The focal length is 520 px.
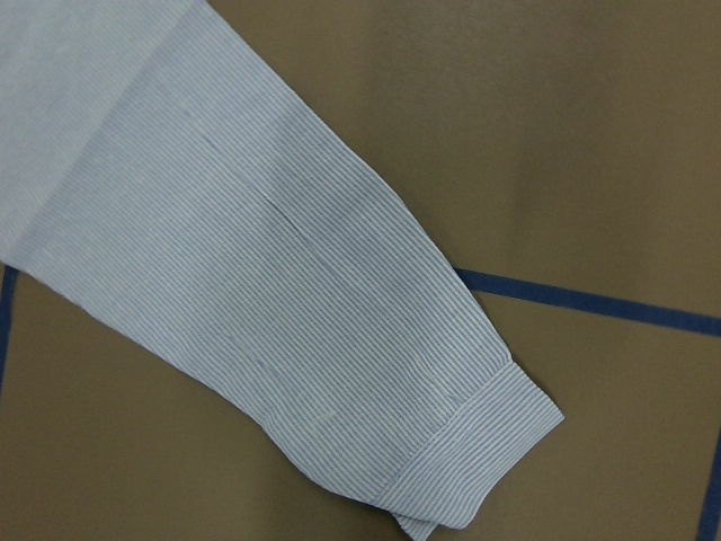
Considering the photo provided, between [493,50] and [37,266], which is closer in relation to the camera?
[493,50]

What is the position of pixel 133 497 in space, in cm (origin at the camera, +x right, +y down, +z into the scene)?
(-13.1, 13.1, 29.7)

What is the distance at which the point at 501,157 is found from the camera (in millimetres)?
272

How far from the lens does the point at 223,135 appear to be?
284mm

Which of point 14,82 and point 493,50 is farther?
point 14,82

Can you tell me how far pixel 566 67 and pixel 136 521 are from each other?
34.2cm

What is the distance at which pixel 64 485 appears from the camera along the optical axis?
11.82 inches

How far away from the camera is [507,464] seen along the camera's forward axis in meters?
0.275

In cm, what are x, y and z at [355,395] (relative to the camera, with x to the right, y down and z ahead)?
(-0.4, 6.9, 28.4)

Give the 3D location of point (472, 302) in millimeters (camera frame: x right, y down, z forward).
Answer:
(57, 18, 271)

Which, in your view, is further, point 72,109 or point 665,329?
point 72,109

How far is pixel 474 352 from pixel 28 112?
283mm

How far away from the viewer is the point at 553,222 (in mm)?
271

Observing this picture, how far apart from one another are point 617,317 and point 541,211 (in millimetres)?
68

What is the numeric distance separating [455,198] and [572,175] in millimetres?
61

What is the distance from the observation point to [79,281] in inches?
11.57

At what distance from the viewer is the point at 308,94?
11.00 inches

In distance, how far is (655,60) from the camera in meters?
0.263

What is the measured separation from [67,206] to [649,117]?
12.45 inches

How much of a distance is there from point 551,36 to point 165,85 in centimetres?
20.7

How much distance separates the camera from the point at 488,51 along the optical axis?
0.270 metres
